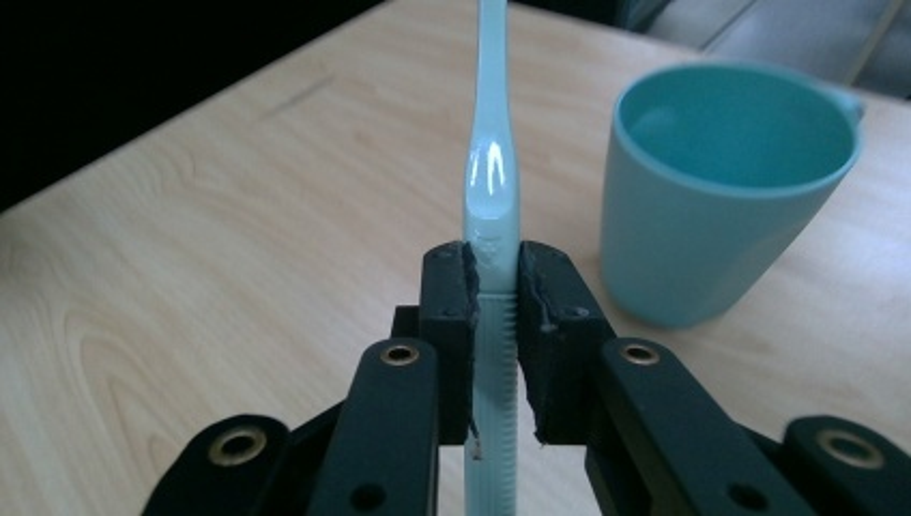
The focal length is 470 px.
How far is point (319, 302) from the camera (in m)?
0.27
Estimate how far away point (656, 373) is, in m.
0.07
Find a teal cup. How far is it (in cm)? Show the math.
Position in the image: (735, 147)
Opposite edges: (714, 315), (744, 63)
Apparent size = √((744 - 714)² + (315 - 63)²) = 254 px
Actual size ≈ 11.3 cm
Distance from the camera = focal length × actual size / apparent size = 470 × 11.3 / 254 = 20.9 cm
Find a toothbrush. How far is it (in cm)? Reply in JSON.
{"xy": [490, 170], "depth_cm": 9.5}
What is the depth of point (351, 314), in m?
0.26
